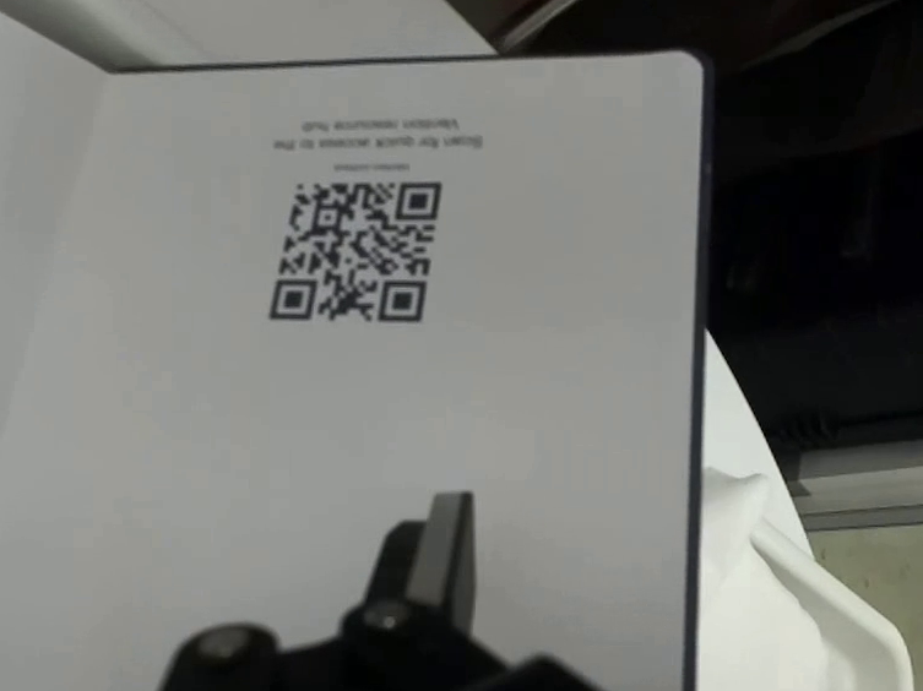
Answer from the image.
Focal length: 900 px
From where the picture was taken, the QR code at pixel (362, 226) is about 205 millimeters away.
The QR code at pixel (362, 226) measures 34 millimeters across.
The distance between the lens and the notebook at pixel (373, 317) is 198 millimeters.
